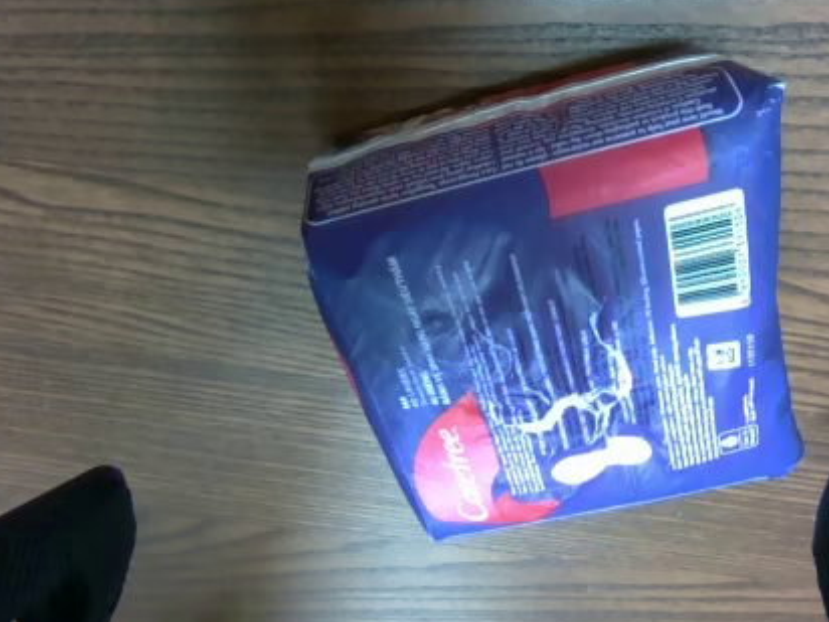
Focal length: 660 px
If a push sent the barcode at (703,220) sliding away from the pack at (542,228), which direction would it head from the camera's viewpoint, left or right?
right
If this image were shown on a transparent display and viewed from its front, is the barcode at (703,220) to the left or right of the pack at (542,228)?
right
